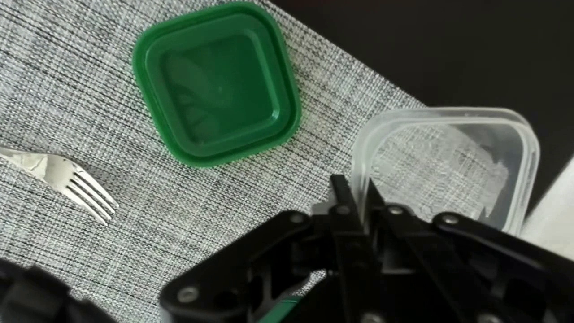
Q: From the camera's point of view, which is nearer: the spot at pixel (20, 129) or the spot at pixel (487, 277)?
A: the spot at pixel (487, 277)
Q: Give me the depth of the spot at pixel (243, 101). [centimeters] Roughly is fine. Say it as you would aloud.
A: twenty-one centimetres
Q: Under 48 centimetres from the camera, the spot at pixel (159, 255)?
A: yes
Q: In the actual world, the spot at pixel (265, 118) is how far from the spot at pixel (243, 101)? [centimeters] Roughly is fine. Say it as you would aloud.
A: two centimetres
Q: For this image, determine the depth of the spot at pixel (265, 118). [centimeters] Roughly is fine. Say it as you would aloud.
A: twenty-two centimetres
